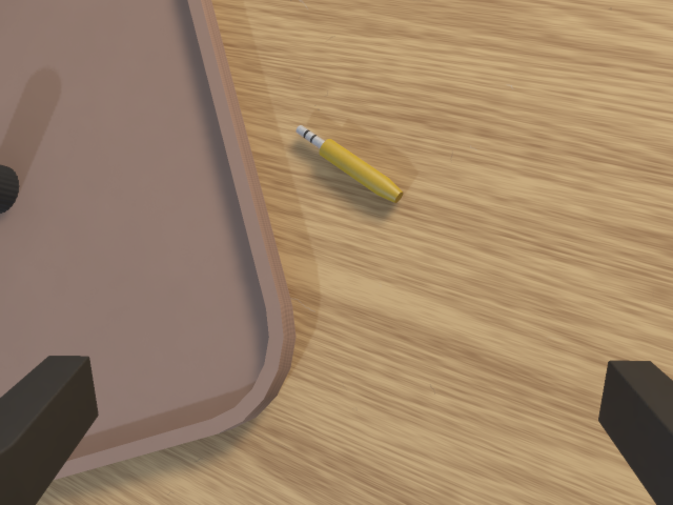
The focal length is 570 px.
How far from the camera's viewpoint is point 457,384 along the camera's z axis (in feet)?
0.62

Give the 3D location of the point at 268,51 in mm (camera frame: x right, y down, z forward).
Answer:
(-27, -80, 229)

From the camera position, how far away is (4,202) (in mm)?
261

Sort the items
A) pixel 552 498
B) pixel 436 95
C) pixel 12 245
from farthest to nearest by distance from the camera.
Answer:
1. pixel 12 245
2. pixel 436 95
3. pixel 552 498

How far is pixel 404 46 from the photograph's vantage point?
20.9 cm

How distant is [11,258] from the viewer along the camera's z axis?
0.859ft

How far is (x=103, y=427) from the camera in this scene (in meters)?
0.23

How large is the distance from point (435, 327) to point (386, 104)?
8.2 centimetres

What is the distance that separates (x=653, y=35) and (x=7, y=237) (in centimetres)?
27.1

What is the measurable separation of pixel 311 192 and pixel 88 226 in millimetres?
103

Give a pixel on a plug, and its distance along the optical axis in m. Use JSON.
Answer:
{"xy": [353, 166], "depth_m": 0.203}

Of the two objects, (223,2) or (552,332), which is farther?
(223,2)

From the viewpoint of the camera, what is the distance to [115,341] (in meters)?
0.24

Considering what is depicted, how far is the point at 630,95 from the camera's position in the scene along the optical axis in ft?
0.59

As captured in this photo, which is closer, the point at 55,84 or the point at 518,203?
the point at 518,203

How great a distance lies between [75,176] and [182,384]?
0.349ft

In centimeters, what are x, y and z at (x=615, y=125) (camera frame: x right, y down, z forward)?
(8.8, -4.0, 18.0)

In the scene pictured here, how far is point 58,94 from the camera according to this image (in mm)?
263
